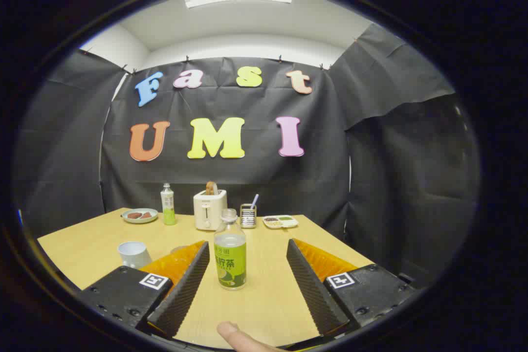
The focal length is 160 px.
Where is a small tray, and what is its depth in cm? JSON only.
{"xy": [276, 221], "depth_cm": 70.3}
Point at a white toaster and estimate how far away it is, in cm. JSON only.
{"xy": [209, 204], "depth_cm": 63.0}
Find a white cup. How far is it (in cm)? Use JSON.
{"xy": [133, 250], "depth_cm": 25.3}
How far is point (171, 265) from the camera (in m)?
0.091
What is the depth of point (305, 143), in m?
0.923
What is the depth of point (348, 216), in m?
0.876
